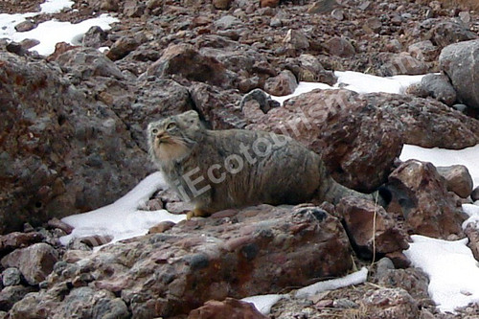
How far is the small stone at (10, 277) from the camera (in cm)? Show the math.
Endpoints: (0, 277), (21, 277)
Physical span ≈ 20.0 cm
Span in the image = 21 − 0 = 21 px
Focal length ≈ 730 px
Distance = focal length × physical span / span in the image = 730 × 20.0 / 21 = 695.2 cm
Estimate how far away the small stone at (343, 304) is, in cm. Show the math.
Endpoints: (332, 304), (357, 304)
Physical span ≈ 19.4 cm
Span in the image = 357 − 332 = 25 px
Distance = focal length × physical span / span in the image = 730 × 19.4 / 25 = 566.5 cm
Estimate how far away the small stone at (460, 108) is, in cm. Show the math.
Endpoints: (453, 105), (466, 109)
Physical span ≈ 20.5 cm
Span in the image = √((466 − 453)² + (109 − 105)²) = 14 px
Distance = focal length × physical span / span in the image = 730 × 20.5 / 14 = 1068.9 cm
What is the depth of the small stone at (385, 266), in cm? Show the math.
Endpoints: (375, 275), (393, 263)
Physical span ≈ 19.0 cm
Span in the image = √((393 − 375)² + (275 − 263)²) = 22 px
Distance = focal length × physical span / span in the image = 730 × 19.0 / 22 = 630.5 cm
